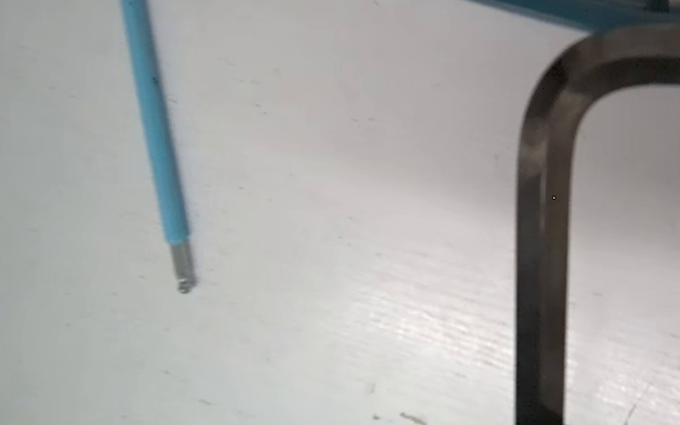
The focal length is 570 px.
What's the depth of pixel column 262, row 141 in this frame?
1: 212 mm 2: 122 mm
1
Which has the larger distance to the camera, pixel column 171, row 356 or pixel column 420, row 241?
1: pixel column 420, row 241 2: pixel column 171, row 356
2
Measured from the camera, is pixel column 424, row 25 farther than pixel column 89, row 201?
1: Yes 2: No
2
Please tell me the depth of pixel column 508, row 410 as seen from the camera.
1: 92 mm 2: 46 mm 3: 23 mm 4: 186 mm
4
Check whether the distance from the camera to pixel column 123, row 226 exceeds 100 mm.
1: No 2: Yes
2
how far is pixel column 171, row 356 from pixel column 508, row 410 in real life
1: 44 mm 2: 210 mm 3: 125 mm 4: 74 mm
3
